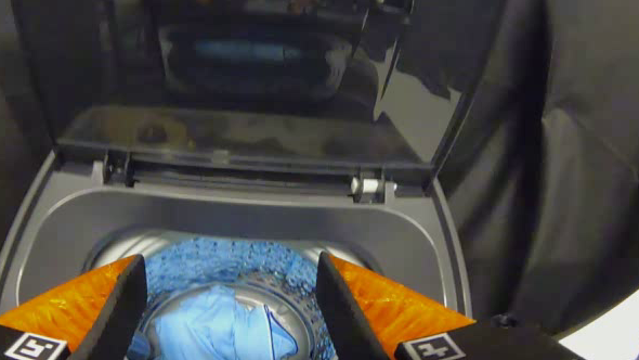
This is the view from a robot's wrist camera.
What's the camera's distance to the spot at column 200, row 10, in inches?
7.3 inches
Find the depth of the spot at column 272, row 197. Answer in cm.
30.1 centimeters
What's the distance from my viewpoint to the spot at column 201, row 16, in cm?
18.8 centimeters
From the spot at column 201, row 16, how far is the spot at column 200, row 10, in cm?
0.5 centimeters
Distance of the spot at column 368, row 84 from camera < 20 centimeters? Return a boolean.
false
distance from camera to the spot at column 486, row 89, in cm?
83.9 centimeters
